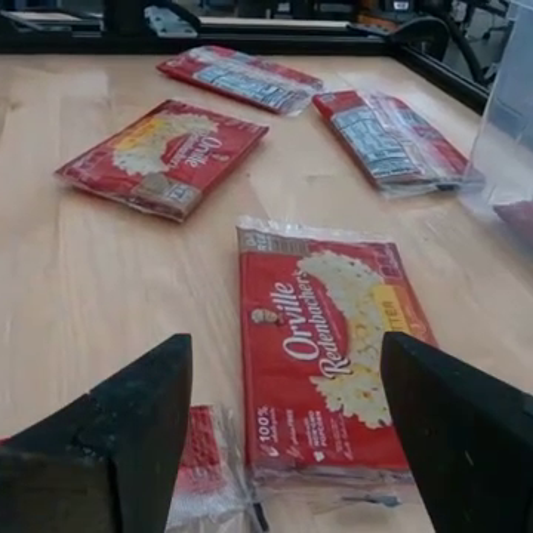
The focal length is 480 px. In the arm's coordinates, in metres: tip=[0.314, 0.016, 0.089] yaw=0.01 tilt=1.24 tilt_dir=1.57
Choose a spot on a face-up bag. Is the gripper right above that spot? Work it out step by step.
Face-up bag: pixel (329, 359)
Where the gripper would land: below the image
Offset right in the image ≈ 0.036 m
Offset up in the image ≈ 0.076 m
Image right, in the arm's axes = (cos(yaw), sin(yaw)) = (cos(0.01), sin(0.01)) = (1.000, 0.010)
Image up, in the arm's axes = (-sin(yaw), cos(yaw)) = (-0.010, 1.000)
Move = offset right × image right + offset up × image up = 0.036 × (1.000, 0.010) + 0.076 × (-0.010, 1.000) = (0.035, 0.076) m
Goal = tip + move = (0.314, 0.016) + (0.035, 0.076) = (0.349, 0.092) m
Length of the move = √(0.035² + 0.076²) = 0.084 m
Lined up (within 0.02 m)? 0.084 ≥ 0.02, so no
